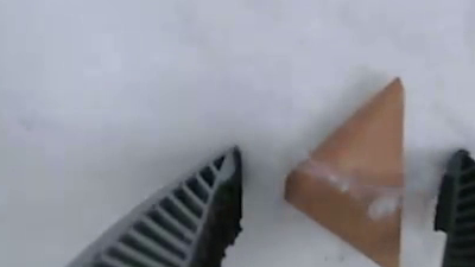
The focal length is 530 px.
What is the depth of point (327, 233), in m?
0.128
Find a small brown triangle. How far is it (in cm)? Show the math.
Pixel: (356, 178)
Edge pixels: (288, 175), (403, 177)
Size in pixels = √((403 - 288)² + (177 - 175)²) = 115 px
Actual size ≈ 2.6 cm
Distance from the camera = focal length · actual size / size in pixels = 530 · 2.6 / 115 = 12.0 cm
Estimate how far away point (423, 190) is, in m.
0.122
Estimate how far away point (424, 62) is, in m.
0.107
